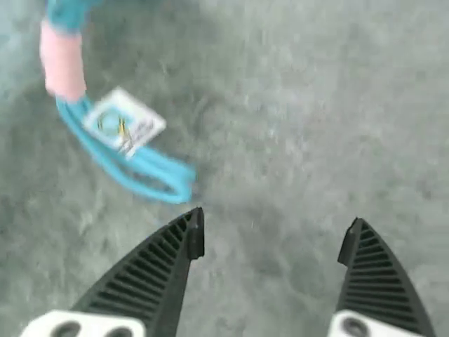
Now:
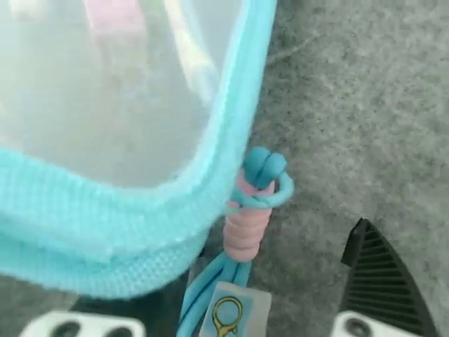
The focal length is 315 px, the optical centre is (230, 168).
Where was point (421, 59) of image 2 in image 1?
[286, 15]
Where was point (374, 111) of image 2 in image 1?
[257, 49]
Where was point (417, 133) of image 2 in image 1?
[285, 59]
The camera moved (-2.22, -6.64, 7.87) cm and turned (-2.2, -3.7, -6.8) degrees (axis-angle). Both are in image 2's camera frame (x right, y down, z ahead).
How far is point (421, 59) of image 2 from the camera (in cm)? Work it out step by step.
In image 1: (286, 15)
Lens distortion: small
Corrected for the turn = (286, 15) rotated by (2.2, 3.7, 6.8) degrees = (328, 6)
Disparity in x = 328 - 421 = -93 px
Pixels from centre = 328 - 230 = 98 px
Depth = (focal length * move right - pixels from centre * move ahead) / disparity = (315 * (-2.22) - 98 * 7.87) / (-93) = (-699.3 - 771.26) / (-93) = -1470.56 / (-93) = 15.8 cm
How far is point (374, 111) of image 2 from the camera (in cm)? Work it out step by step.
In image 1: (257, 49)
Lens distortion: small
Corrected for the turn = (257, 49) rotated by (2.2, 3.7, 6.8) degrees = (293, 39)
Disparity in x = 293 - 374 = -81 px
Pixels from centre = 293 - 230 = 63 px
Depth = (focal length * move right - pixels from centre * move ahead) / disparity = (315 * (-2.22) - 63 * 7.87) / (-81) = (-699.3 - 495.81) / (-81) = -1195.11 / (-81) = 14.8 cm
